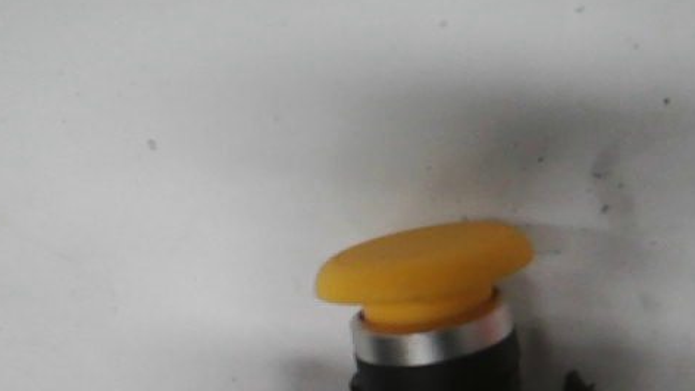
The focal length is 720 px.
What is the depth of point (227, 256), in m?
0.151
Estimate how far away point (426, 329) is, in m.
0.119
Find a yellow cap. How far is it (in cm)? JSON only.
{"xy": [422, 280], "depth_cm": 11.8}
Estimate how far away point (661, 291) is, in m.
0.144
